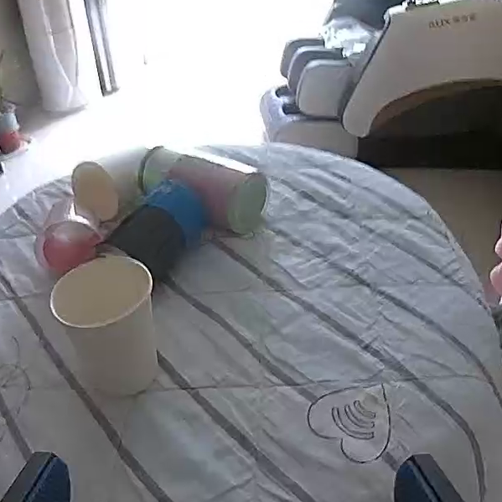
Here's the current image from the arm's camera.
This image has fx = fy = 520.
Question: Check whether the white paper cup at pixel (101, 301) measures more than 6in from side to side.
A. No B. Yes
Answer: A.

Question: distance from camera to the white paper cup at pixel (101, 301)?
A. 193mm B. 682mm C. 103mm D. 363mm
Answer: D.

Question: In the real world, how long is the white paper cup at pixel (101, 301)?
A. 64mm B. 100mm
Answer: B.

